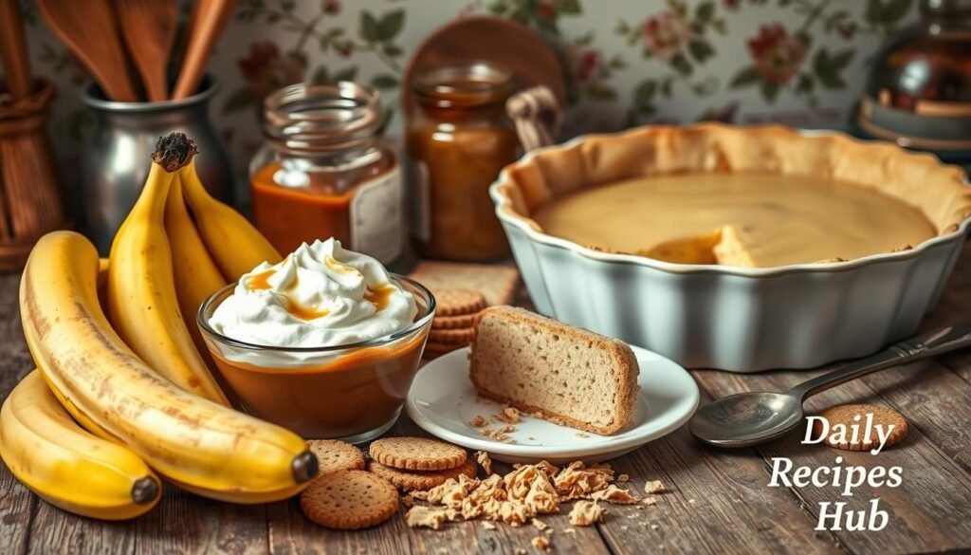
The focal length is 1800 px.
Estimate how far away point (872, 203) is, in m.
1.172
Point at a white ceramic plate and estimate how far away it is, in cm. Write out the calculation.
Position in the image: (548, 440)
Edges: (408, 414), (693, 411)
Size in pixels = √((693 - 408)² + (414 - 411)²) = 285 px
Physical size ≈ 15.5 cm
Distance from the camera = focal length · physical size / size in pixels = 1800 · 15.5 / 285 = 97.9 cm
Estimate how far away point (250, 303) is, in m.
0.934
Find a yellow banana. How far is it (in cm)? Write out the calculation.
Position in the image: (143, 392)
Edges: (21, 281), (274, 500)
Size in pixels = √((274 - 21)² + (500 - 281)²) = 335 px
Physical size ≈ 16.5 cm
Distance from the camera = focal length · physical size / size in pixels = 1800 · 16.5 / 335 = 88.7 cm
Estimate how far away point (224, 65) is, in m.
1.298
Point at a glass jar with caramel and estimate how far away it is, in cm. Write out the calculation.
Position in the image: (458, 159)
Edges: (454, 259), (462, 64)
Size in pixels = √((462 - 454)² + (259 - 64)²) = 195 px
Physical size ≈ 13.2 cm
Distance from the camera = focal length · physical size / size in pixels = 1800 · 13.2 / 195 = 121.8 cm
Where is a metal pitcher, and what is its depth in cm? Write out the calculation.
Position in the image: (135, 150)
Edges: (82, 194), (214, 93)
Size in pixels = √((214 - 82)² + (194 - 93)²) = 166 px
Physical size ≈ 11.0 cm
Distance from the camera = focal length · physical size / size in pixels = 1800 · 11.0 / 166 = 119.3 cm
